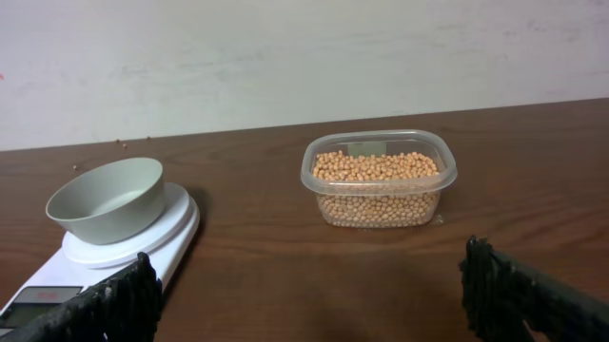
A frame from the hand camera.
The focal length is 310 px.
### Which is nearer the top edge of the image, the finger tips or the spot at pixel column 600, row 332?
The finger tips.

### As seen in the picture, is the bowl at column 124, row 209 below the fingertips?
No.

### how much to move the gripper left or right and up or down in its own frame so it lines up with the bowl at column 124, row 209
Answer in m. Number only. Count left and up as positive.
(0.175, -0.089)

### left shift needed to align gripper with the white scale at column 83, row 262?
Yes.

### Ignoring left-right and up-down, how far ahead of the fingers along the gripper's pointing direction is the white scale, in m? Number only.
0.169

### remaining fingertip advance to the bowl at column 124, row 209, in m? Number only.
0.184

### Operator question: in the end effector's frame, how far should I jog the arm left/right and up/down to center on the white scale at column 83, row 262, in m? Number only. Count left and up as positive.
(0.222, -0.144)

